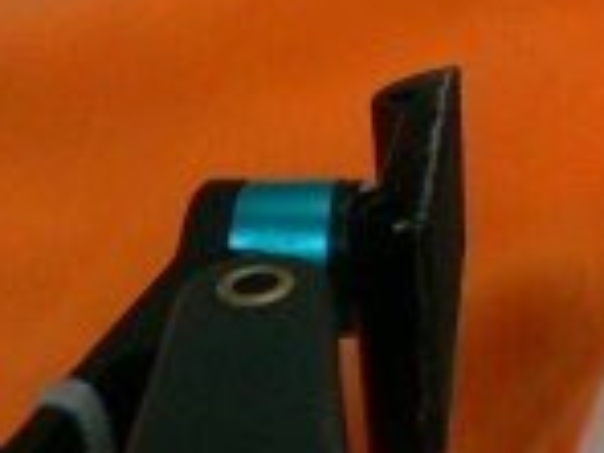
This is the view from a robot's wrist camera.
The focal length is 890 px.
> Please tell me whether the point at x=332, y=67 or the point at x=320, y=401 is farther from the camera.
point at x=332, y=67
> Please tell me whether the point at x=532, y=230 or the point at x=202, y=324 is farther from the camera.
point at x=532, y=230
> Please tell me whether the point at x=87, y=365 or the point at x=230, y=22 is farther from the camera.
point at x=230, y=22
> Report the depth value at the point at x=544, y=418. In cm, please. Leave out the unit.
15.8
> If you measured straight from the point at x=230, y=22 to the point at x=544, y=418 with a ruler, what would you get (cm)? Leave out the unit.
11.8
